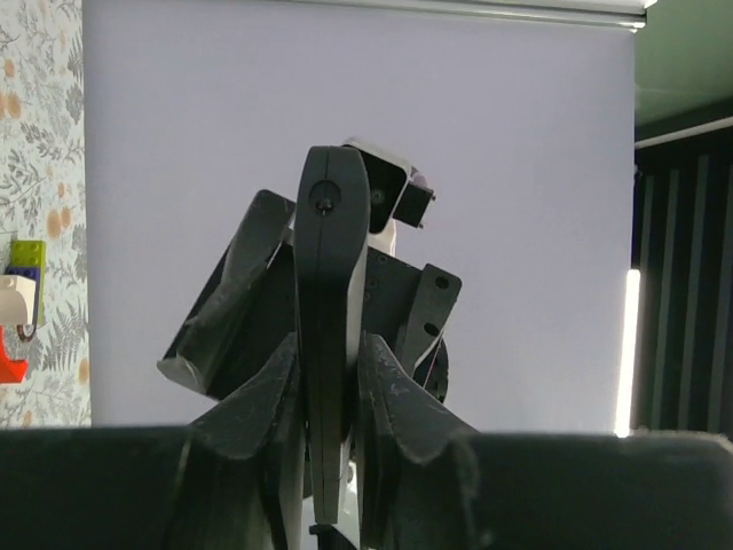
1. So how far away from us is the remote control near column 331, row 287 in this picture? Tell me briefly.
Roughly 8.8 cm from the viewpoint.
2. The spot at pixel column 63, row 238 — depth? Tell me briefly.
It's roughly 66.2 cm from the lens.
3. How far does the spot at pixel column 308, row 260 lie from the point of view of this shot? Tell me briefly.
I'd say 8.7 cm.
4. Camera distance of the spot at pixel column 5, row 142? Tell me briefly.
I'd say 51.6 cm.
5. At what distance from the camera does the spot at pixel column 101, row 384 appear? Tell me briefly.
Somewhere near 78.6 cm.
6. Depth estimate for the spot at pixel column 566, row 32, please. Tell me briefly.
It's roughly 87.9 cm from the lens.
7. I'd like the distance from the camera to the spot at pixel column 120, row 199. Tell me briefly.
About 77.4 cm from the camera.
8. Work out how far the spot at pixel column 466, row 375 is from the camera's viewpoint. Tell me briefly.
Looks like 88.5 cm.
